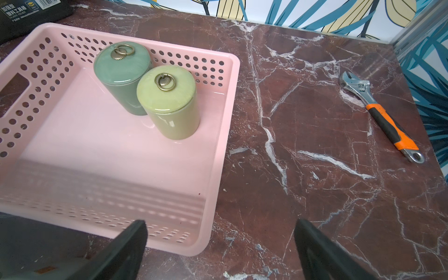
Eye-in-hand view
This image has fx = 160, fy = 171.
If the camera were rotated 180 degrees about its viewing axis, would the orange-handled wrench near (380, 113) appear to the right of the gripper?
No
A puck slides from the orange-handled wrench near (380, 113) horizontally toward the right border of the image. Will it go over the image's central vertical line?
No
